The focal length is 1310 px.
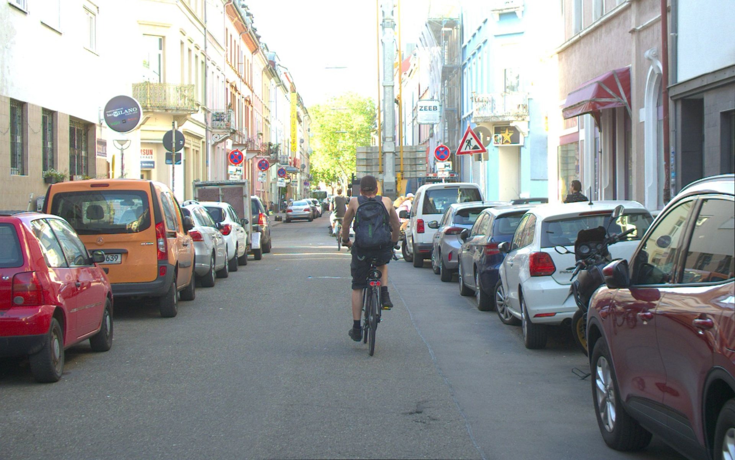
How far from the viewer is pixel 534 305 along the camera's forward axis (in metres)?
13.8

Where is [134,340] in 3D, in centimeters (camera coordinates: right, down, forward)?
(-259, 128, 1476)

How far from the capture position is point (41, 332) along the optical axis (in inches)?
426

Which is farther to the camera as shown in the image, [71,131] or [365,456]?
[71,131]

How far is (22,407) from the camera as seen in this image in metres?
9.97

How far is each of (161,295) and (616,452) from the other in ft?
30.5

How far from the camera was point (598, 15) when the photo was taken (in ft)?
98.8

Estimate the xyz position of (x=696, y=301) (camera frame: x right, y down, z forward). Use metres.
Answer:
(1.62, 0.37, 6.41)

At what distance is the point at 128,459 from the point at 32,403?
99.7 inches

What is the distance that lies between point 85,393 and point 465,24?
5129 cm

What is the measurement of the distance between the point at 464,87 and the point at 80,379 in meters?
50.8

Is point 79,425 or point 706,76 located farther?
point 706,76

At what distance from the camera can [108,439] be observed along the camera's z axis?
860 cm

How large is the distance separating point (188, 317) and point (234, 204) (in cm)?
1089

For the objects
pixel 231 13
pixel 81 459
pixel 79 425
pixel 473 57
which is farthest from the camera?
pixel 231 13

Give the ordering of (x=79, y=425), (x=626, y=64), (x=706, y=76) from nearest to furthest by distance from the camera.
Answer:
(x=79, y=425) → (x=706, y=76) → (x=626, y=64)

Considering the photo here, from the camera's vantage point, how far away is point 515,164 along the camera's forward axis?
50.1 m

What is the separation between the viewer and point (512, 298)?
16270 mm

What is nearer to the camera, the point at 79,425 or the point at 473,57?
the point at 79,425

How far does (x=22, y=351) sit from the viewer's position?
1079 centimetres

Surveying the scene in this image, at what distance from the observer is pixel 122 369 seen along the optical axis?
12182mm

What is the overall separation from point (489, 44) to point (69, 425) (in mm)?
45803

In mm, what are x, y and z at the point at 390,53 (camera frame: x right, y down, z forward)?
(1121, -7576, 58243)
